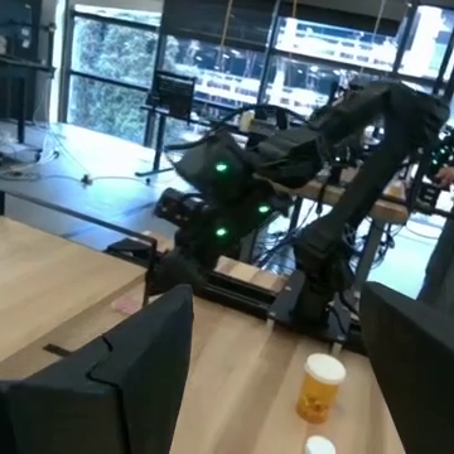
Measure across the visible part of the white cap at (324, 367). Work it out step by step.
Actual size ≈ 4.4 cm
Endpoints: (307, 359), (343, 377)
Size in pixels = sqrt((343 - 307)^2 + (377 - 359)^2) = 40 px
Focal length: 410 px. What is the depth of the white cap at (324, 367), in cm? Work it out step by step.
Distance = focal length * actual size / size in pixels = 410 * 4.4 / 40 = 45.1 cm
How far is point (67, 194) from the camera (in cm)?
343.2
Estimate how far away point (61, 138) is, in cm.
487.7
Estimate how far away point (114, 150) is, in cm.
501.1
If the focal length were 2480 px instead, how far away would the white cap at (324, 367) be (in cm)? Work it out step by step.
Distance = focal length * actual size / size in pixels = 2480 * 4.4 / 40 = 272.8 cm
